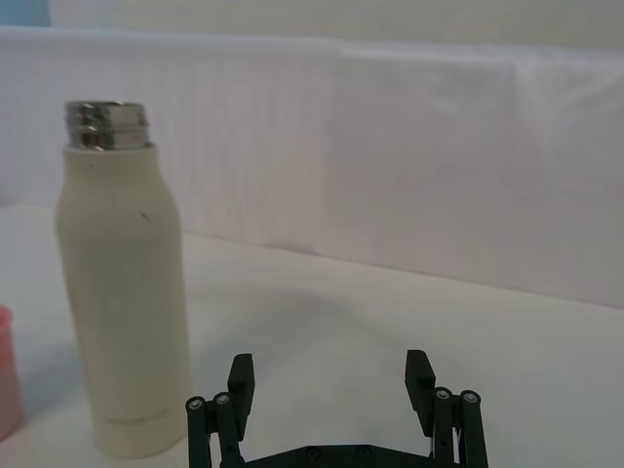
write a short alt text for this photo a cream bottle with a shiny metallic top stands on a white surface in front of a black gripper.
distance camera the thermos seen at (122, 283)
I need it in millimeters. 207
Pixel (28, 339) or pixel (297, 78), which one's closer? pixel (28, 339)
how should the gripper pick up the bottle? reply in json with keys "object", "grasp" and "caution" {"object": "bottle", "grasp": "close the jaws around the sides of the body and keep it upright", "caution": "go slowly so it doesn't tip over, and avoid pulling on the top"}
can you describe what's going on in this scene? a tall cream bottle with a silvery top stands on a white surface, with part of a pink object at the left edge. a pale, whitish barrier runs along the back. the open black jaws of a gripper reach in from the bottom.
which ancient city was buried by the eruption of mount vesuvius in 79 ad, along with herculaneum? pompeii
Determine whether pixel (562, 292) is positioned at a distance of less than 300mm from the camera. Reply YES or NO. NO
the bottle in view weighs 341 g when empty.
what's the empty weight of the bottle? 341 g
